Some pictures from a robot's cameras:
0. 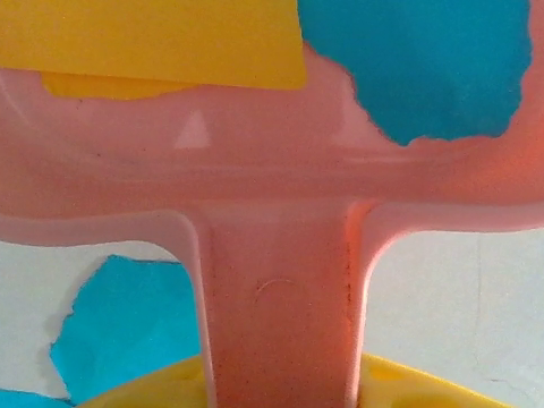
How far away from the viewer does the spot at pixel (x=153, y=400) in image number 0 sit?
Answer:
7.3 cm
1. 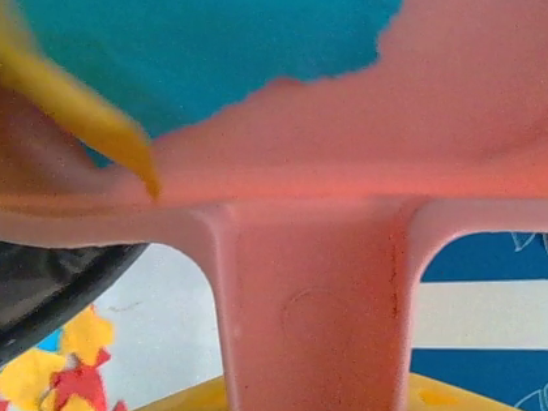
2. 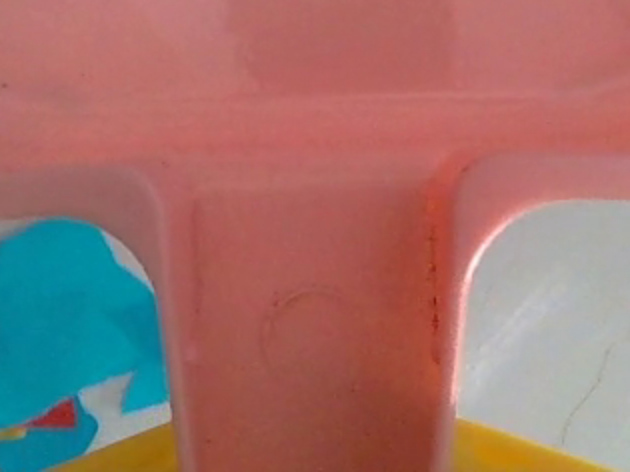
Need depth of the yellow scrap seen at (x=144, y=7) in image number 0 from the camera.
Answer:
9.0 cm
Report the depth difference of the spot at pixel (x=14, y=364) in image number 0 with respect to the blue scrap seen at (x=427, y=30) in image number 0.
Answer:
3.4 cm
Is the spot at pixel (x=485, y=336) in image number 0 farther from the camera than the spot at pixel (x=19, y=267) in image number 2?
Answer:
no
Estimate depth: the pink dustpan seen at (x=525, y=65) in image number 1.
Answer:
9.0 cm
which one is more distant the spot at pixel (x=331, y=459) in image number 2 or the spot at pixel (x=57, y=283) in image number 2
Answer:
the spot at pixel (x=57, y=283) in image number 2
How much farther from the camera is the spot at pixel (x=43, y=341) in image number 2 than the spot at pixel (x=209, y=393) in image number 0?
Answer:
21.2 cm
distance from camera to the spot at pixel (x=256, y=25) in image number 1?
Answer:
9.2 cm
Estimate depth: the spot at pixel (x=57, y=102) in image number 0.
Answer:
9.6 cm
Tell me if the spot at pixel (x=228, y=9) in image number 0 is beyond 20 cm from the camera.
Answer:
no
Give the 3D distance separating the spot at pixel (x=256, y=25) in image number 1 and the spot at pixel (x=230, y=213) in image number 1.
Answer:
4.4 cm
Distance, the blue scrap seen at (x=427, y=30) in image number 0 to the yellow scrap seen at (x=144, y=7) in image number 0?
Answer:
5.9 cm
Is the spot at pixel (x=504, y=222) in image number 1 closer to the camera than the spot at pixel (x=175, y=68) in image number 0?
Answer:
yes
